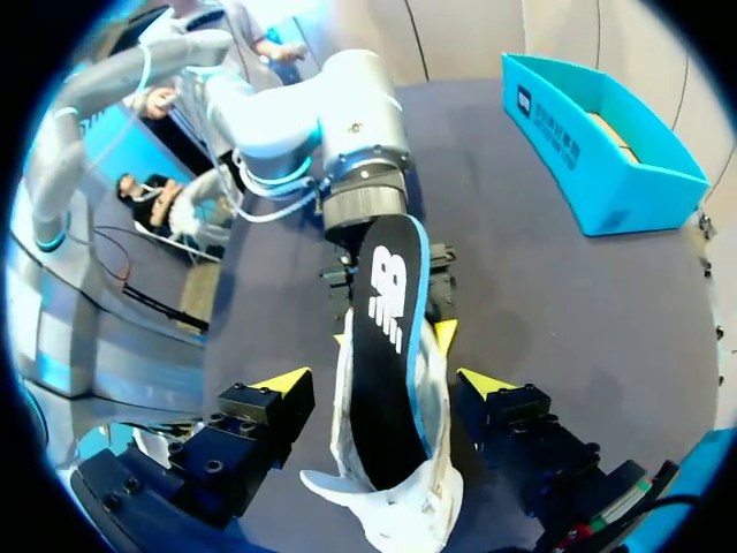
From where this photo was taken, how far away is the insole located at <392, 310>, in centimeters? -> About 13.8 cm from the camera.
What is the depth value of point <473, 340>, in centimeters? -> The camera is 24.8 cm from point <473, 340>.
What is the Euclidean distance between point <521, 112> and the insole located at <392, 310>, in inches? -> I get 18.0 in.
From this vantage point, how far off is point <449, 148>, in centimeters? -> I'd estimate 37.1 cm.
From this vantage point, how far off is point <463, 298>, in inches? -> I'd say 10.6 in.
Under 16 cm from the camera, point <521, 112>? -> no
